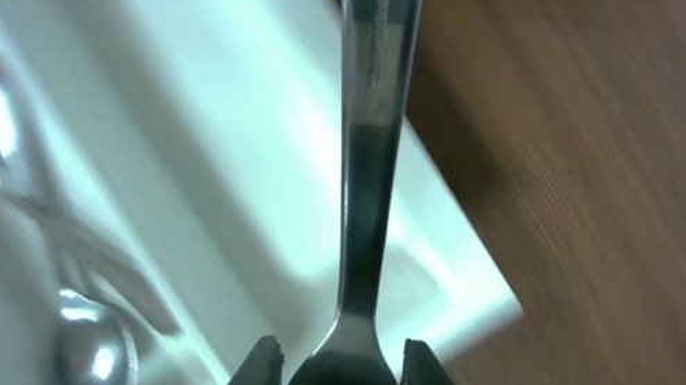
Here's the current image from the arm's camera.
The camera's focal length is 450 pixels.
How far away does the spot at x=439, y=268 sit from the point where this was shot (centimetres)? Leave out the unit.
18.4
Tell me the distance from the camera to the spot at x=222, y=123. (in centimetres) Leave out the unit.
22.8
The spot at x=70, y=99 — depth (centimetres)? Leave out the unit.
22.5
